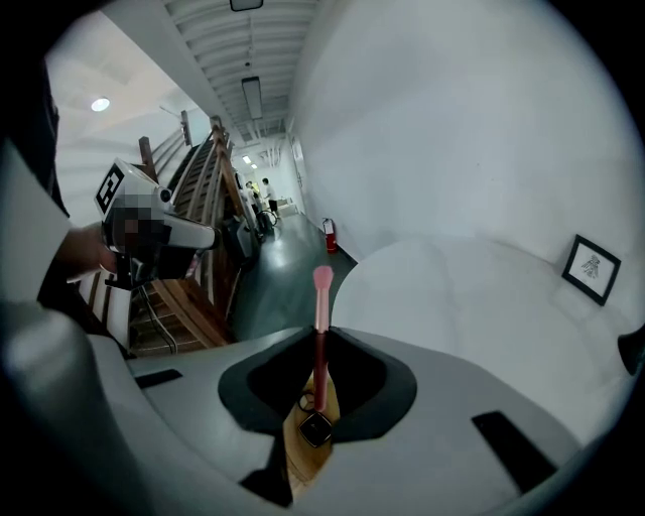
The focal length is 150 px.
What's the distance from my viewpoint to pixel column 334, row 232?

1.971 m

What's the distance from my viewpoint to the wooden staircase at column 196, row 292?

0.683 m

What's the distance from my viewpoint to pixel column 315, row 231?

2.896 m

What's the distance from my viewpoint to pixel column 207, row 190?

1.312 m

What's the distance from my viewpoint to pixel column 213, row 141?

1.633 m

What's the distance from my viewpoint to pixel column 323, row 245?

2.306 m

